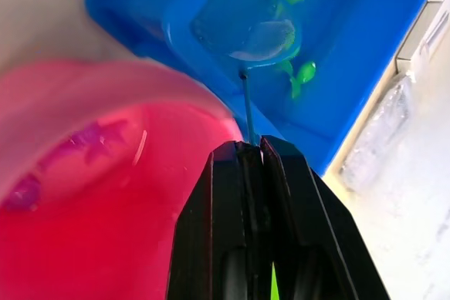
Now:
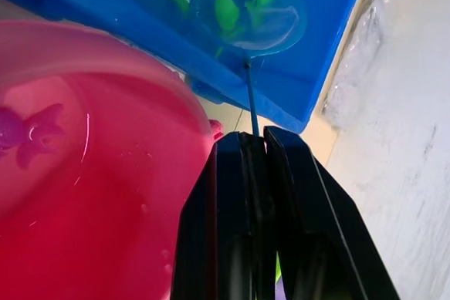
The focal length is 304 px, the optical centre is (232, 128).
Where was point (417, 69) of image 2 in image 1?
[438, 148]
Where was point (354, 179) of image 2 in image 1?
hidden
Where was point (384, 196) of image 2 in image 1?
[390, 270]
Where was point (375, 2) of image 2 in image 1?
[403, 81]
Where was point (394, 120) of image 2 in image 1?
[410, 195]
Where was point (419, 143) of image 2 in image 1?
[433, 222]
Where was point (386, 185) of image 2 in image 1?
[394, 259]
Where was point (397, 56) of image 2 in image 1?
[420, 133]
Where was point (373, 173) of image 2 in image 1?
[382, 243]
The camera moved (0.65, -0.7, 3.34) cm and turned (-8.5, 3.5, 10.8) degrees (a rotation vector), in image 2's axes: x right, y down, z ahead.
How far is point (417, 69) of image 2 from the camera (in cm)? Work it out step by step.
In image 1: (438, 148)
Lens distortion: small
With the camera's turn undone = (438, 148) rotated by (8.5, -3.5, -10.8) degrees = (410, 67)
Disparity in x = 410 - 417 = -7 px, too small to triangulate
Depth ≈ 59.5 cm
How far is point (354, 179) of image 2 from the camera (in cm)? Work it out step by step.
In image 1: hidden, so can't triangulate
Depth ≈ 62.0 cm
